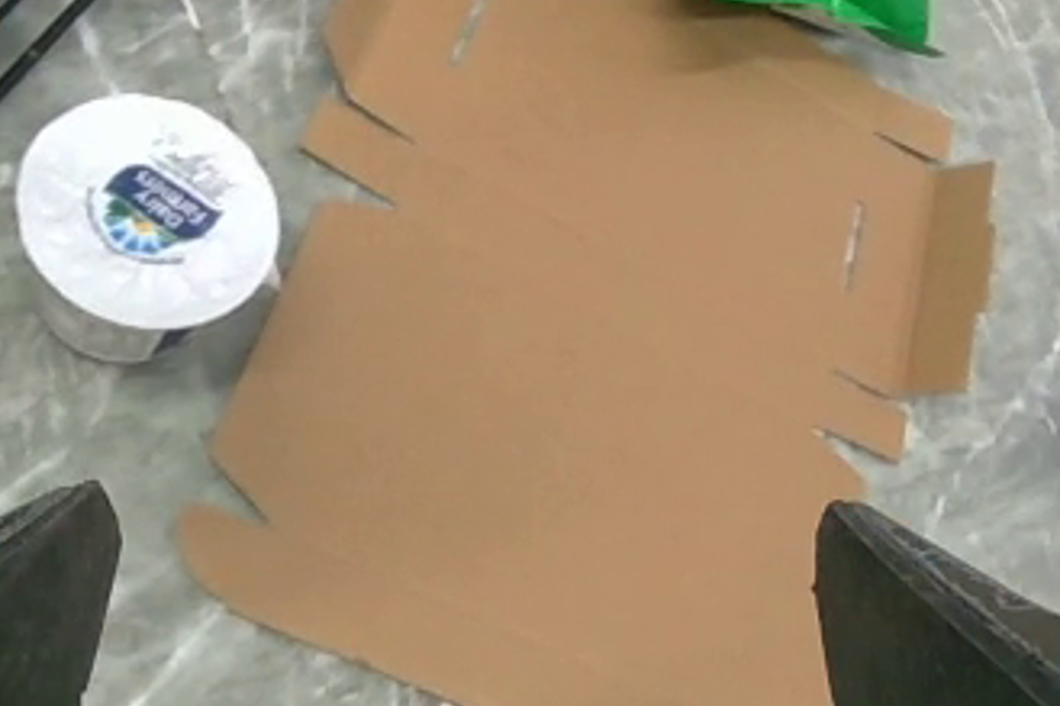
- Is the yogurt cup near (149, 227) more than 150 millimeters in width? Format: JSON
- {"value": false}
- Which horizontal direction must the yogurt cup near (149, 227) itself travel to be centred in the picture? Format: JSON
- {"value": "right"}
